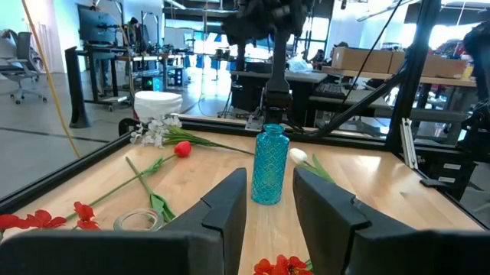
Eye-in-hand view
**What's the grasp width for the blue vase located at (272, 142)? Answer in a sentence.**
I'd estimate 5.0 centimeters.

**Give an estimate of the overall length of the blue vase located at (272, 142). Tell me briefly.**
Maybe 13.6 centimeters.

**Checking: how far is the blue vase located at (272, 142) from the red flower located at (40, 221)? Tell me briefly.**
Approximately 29.6 centimeters.

